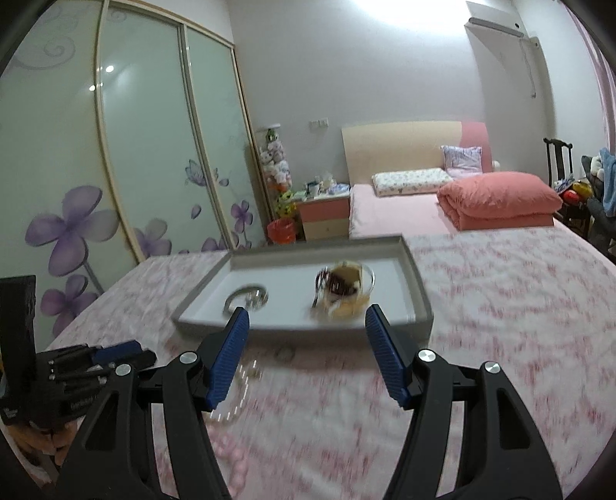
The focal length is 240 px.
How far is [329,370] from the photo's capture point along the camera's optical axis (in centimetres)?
21.3

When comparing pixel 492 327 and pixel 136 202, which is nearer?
pixel 492 327

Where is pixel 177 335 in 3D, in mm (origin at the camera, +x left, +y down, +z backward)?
(190, 125, -295)

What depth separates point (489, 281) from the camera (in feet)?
0.865

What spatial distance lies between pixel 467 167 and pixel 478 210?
113.1cm

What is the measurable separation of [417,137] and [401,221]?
1110 mm

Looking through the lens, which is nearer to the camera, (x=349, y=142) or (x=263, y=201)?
(x=349, y=142)

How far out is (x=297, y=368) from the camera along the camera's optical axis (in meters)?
0.222

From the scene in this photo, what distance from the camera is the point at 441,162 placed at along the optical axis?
1836mm

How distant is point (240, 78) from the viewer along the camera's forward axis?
1898 millimetres

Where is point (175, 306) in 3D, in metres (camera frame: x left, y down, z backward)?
(0.234, 0.100, -0.366)

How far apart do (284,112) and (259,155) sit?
0.505m

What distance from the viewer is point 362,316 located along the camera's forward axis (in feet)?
0.898

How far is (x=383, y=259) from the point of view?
378mm

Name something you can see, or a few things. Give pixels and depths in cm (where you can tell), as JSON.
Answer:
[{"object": "bedspread", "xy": [500, 327], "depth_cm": 19.1}, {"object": "bead string", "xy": [246, 385]}, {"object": "folded coral quilt", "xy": [500, 200], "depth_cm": 84.9}, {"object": "tray", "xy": [419, 304], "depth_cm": 25.5}]

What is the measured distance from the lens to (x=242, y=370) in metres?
0.228

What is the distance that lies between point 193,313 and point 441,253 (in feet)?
1.355

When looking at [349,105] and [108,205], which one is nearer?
[108,205]
